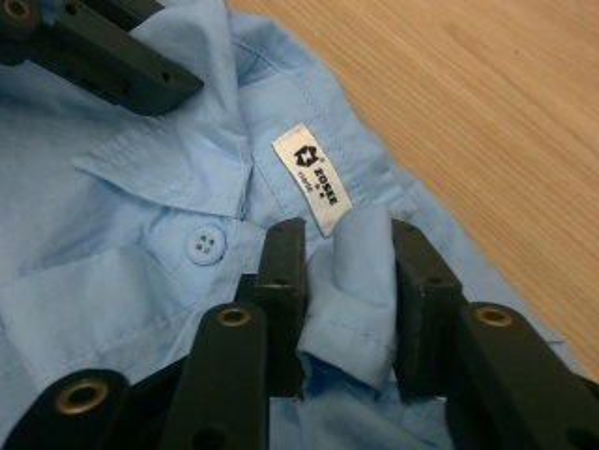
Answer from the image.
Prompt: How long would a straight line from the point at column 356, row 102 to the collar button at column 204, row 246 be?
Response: roughly 8.7 cm

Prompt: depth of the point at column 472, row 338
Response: Depth: 6.4 cm.

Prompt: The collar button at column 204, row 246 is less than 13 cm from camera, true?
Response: yes

